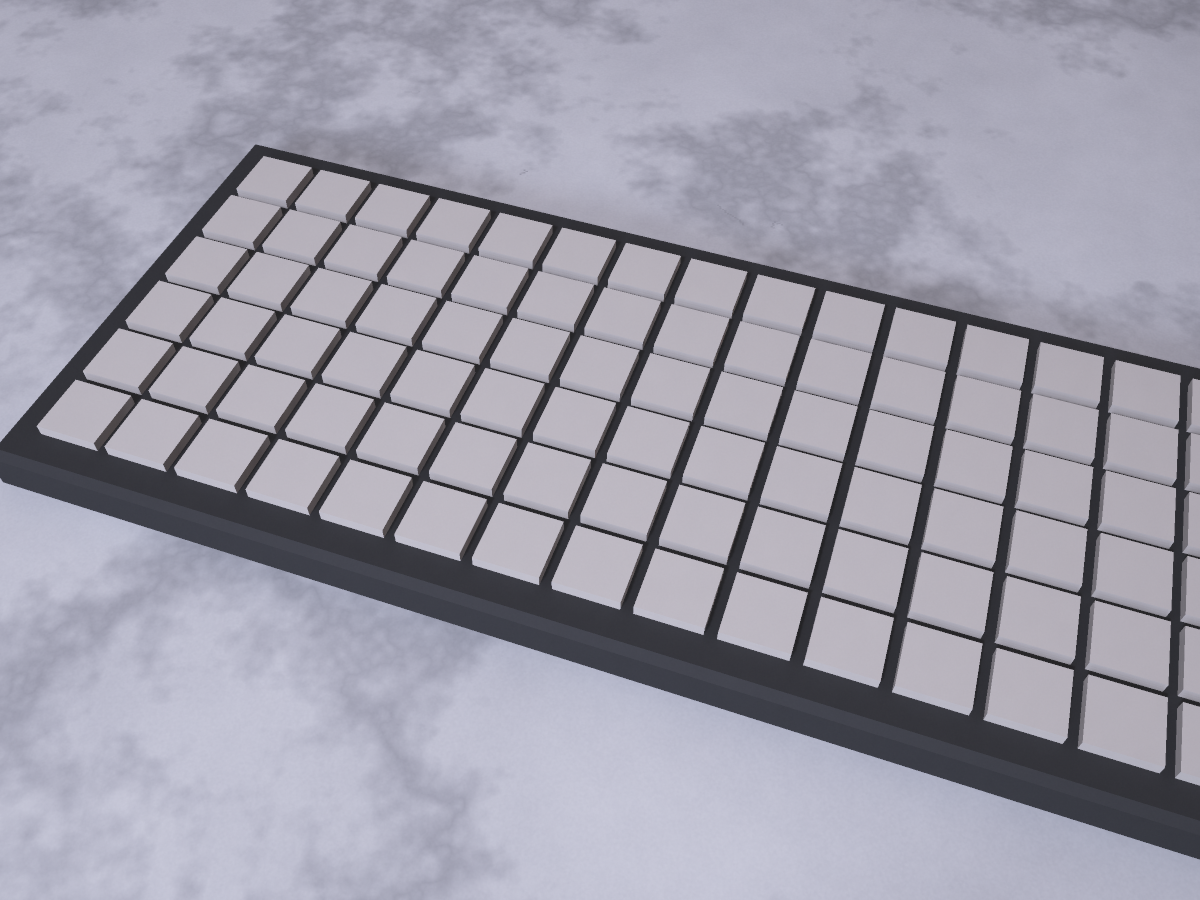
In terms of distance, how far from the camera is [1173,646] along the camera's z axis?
25.0 centimetres

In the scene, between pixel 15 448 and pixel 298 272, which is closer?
pixel 15 448

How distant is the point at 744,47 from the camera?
1.359ft

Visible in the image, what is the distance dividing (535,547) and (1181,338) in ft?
0.651

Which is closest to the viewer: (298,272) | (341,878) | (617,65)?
(341,878)

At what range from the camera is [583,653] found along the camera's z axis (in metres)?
0.254

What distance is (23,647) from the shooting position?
0.859 ft

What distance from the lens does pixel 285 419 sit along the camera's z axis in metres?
0.286

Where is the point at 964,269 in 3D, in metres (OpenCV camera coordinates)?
(0.108, -0.054, 0.344)

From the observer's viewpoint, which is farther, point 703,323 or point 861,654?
point 703,323

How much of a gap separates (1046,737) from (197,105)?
0.324 metres

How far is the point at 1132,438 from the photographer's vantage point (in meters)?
0.282

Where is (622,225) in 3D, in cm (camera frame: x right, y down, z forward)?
(0.7, -6.9, 35.4)

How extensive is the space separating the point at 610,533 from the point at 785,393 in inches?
2.45

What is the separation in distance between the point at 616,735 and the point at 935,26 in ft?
0.994

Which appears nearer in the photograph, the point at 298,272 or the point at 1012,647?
the point at 1012,647

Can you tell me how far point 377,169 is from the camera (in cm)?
36.9

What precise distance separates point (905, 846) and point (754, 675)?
0.045 m

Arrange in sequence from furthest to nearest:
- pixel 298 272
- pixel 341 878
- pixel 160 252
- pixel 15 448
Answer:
pixel 160 252 > pixel 298 272 > pixel 15 448 > pixel 341 878

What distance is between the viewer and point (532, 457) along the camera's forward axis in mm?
276

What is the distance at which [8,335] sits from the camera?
32.2 cm

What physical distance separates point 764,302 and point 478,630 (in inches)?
4.63

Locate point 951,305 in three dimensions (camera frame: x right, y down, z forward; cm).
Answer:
(10.2, -4.2, 33.4)
